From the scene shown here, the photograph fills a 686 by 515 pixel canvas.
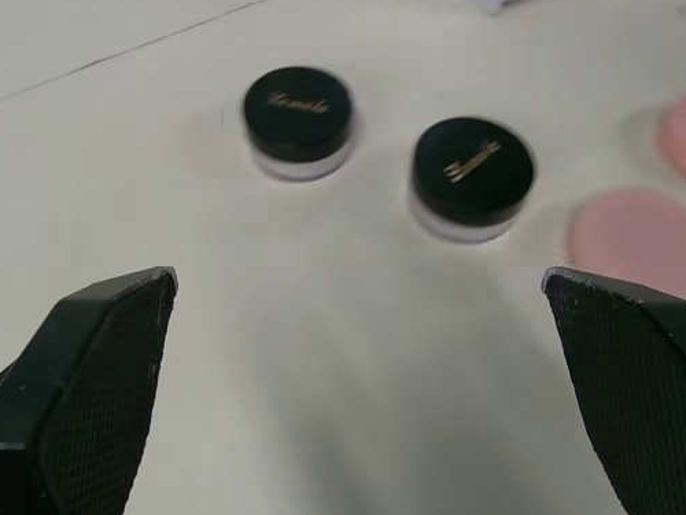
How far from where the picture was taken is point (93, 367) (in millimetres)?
65

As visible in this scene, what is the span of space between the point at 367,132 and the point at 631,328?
0.222 metres

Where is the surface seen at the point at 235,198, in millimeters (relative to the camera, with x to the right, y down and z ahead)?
(-53, -29, 264)

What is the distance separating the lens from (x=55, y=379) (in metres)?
0.060

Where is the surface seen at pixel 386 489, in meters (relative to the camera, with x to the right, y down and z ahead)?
(0.015, 0.081, 0.191)

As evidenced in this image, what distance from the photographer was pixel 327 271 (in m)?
0.243

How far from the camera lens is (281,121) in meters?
0.248

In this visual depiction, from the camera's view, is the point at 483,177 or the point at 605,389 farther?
the point at 483,177

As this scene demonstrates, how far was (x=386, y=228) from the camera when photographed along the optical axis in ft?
0.838

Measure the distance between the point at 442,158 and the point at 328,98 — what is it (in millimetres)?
62

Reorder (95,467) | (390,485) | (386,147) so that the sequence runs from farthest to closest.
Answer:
(386,147) → (390,485) → (95,467)

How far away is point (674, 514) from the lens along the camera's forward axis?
0.229ft

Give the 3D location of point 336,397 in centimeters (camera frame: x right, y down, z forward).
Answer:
(-0.3, 5.4, 21.2)

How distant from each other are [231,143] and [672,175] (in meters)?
0.222

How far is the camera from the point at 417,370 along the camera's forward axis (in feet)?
0.716

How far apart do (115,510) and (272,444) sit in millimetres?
133

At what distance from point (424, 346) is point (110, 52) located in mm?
256

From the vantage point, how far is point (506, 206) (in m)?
0.228

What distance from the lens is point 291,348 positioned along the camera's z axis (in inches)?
8.77

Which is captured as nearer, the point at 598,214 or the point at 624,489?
the point at 624,489

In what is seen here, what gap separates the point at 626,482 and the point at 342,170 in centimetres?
21.2

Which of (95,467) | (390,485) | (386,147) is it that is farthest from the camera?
(386,147)

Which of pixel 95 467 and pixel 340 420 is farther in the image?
pixel 340 420
